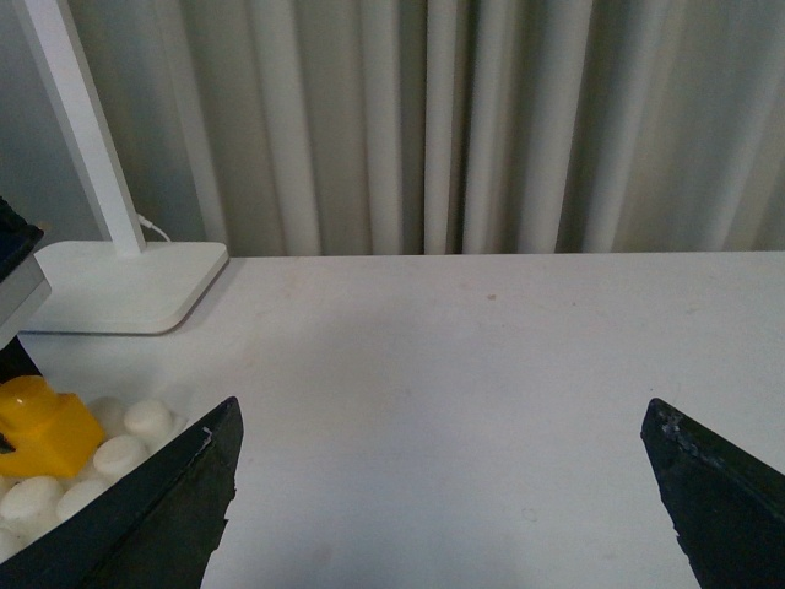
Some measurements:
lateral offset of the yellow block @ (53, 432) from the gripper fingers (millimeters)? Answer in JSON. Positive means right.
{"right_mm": -185}
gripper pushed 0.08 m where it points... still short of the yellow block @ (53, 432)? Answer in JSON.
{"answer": true}
